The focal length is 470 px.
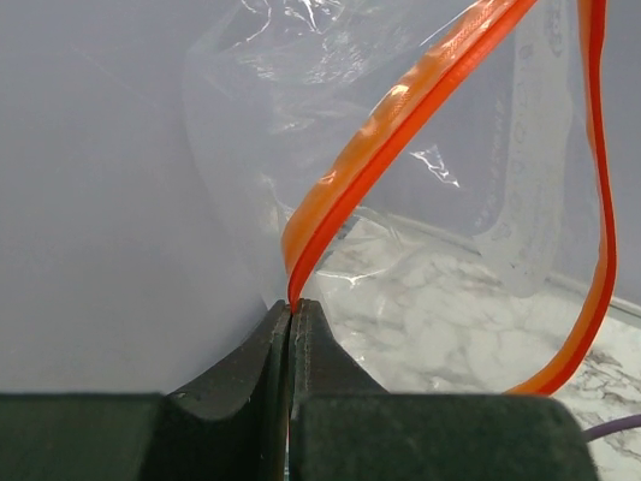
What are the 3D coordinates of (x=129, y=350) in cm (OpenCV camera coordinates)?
(-20.4, 11.7, 49.7)

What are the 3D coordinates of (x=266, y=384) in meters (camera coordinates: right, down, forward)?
(-0.010, 0.026, 0.083)

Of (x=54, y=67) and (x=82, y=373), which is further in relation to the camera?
(x=82, y=373)

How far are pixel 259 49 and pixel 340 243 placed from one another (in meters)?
0.40

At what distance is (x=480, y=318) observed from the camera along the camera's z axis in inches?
26.58

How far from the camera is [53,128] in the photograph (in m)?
0.34

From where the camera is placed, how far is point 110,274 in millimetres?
439

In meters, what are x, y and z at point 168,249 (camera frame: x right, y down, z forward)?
(-0.159, 0.010, 0.493)

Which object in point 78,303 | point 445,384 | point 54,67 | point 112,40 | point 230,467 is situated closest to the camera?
point 230,467

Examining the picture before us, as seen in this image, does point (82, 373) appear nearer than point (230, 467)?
No

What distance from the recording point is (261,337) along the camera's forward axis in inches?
4.23

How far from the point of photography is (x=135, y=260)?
459 mm

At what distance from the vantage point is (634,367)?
0.61m

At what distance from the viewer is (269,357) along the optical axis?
0.310 feet

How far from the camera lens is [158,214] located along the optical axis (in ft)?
1.52

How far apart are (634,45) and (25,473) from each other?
1.964ft

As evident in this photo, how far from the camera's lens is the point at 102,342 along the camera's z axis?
1.512 feet

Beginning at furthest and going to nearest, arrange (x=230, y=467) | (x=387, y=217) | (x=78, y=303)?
1. (x=387, y=217)
2. (x=78, y=303)
3. (x=230, y=467)

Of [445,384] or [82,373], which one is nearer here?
[82,373]

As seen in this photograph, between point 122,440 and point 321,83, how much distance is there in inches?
17.14

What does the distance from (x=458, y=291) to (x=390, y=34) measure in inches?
15.65

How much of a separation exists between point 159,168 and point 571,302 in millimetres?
588

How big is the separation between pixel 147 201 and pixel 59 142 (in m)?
0.10
